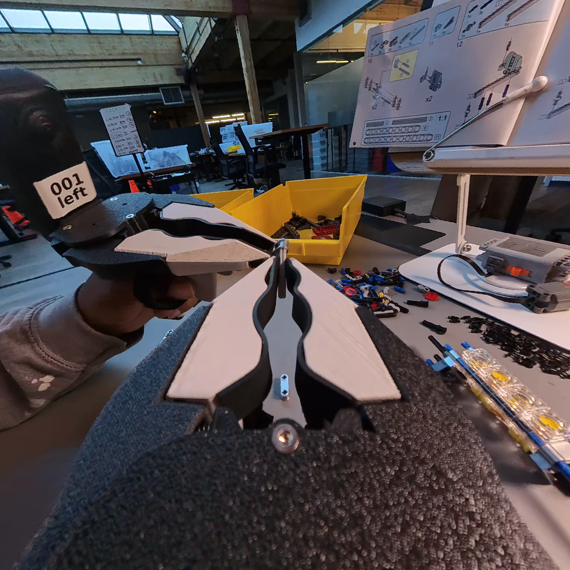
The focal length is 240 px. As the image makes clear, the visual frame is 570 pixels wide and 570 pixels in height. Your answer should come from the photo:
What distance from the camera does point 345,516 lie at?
4.1cm

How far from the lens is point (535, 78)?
213mm

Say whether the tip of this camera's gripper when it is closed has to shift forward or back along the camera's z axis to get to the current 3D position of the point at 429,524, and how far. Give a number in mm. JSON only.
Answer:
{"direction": "back", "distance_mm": 112}

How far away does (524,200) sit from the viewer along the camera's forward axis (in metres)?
1.53

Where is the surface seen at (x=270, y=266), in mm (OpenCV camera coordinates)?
(-7, -10, 123)

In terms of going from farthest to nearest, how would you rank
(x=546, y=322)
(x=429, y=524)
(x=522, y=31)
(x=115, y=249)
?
(x=546, y=322) → (x=522, y=31) → (x=115, y=249) → (x=429, y=524)

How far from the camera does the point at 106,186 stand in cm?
279.5

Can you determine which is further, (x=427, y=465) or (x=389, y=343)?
(x=389, y=343)

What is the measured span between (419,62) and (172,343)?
0.38 meters

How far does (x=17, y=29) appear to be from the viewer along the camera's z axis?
179.97 inches

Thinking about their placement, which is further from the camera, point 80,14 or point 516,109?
point 80,14

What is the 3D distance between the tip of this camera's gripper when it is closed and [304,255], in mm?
275

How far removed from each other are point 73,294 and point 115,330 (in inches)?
1.90

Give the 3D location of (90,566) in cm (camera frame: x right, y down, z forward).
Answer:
(-3.0, 4.3, 3.6)

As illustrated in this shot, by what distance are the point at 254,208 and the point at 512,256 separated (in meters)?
0.43

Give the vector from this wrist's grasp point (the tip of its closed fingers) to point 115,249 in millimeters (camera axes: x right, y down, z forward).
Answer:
(-110, -9, 3)

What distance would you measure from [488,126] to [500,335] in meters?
0.21

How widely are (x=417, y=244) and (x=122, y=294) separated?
0.47m

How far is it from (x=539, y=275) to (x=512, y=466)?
0.23 metres

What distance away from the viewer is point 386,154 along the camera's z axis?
4.77 m

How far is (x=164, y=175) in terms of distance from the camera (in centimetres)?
243.5

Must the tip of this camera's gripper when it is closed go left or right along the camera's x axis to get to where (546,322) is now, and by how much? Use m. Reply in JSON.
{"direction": "right", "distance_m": 0.272}

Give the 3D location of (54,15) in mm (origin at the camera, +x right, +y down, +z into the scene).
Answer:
(-4380, -5114, 4544)

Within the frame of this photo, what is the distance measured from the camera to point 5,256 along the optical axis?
323.2 cm

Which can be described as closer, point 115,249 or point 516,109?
point 115,249

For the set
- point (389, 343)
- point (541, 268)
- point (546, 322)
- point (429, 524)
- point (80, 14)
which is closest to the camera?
point (429, 524)

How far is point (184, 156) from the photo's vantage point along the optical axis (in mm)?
2570
